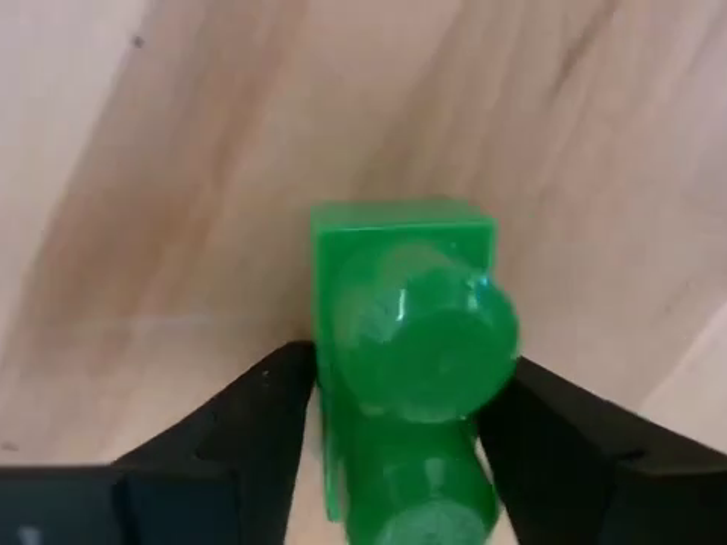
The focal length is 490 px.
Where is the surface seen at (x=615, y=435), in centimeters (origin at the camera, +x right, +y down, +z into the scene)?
(3.2, 2.1, 6.4)

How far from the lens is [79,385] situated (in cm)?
10.3

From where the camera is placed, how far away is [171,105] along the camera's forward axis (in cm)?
8.7

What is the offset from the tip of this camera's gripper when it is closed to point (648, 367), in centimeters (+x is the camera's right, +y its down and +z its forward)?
(6.7, 0.3, 1.5)

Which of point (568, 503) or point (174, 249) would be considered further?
point (174, 249)

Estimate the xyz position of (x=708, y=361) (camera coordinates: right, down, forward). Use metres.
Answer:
(0.087, 0.022, 0.127)

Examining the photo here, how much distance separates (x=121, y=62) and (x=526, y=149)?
0.08m

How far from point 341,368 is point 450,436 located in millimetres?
22

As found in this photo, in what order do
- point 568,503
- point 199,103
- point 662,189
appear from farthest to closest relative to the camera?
point 662,189 > point 199,103 > point 568,503

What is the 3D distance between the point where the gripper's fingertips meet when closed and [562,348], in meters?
0.04

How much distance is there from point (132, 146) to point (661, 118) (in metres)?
0.10

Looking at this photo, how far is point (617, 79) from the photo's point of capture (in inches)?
3.87

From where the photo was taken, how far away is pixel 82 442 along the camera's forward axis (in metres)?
0.11

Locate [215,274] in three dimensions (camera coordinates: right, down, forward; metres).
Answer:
(-0.030, 0.000, 0.099)

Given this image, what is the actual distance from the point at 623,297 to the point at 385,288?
0.07m

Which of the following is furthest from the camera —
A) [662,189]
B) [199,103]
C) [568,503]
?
[662,189]

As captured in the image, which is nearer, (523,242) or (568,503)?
(568,503)

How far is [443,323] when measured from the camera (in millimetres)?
73

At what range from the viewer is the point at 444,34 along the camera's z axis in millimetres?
90

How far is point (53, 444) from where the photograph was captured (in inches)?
4.22

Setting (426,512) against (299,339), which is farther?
(299,339)

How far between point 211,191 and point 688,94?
0.319 ft

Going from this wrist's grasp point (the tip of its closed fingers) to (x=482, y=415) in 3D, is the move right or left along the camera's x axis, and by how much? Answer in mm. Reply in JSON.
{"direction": "right", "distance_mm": 18}

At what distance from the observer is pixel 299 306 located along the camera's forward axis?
105 millimetres

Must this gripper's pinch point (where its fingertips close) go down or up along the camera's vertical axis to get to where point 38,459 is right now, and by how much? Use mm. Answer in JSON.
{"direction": "down", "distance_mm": 23}

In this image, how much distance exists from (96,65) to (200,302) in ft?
0.16

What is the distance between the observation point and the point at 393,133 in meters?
0.10
